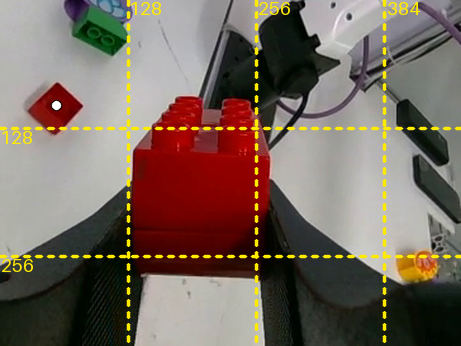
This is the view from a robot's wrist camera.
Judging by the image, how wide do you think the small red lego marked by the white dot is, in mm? Roughly 38 mm.
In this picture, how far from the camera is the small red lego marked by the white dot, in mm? Roughly 429 mm.
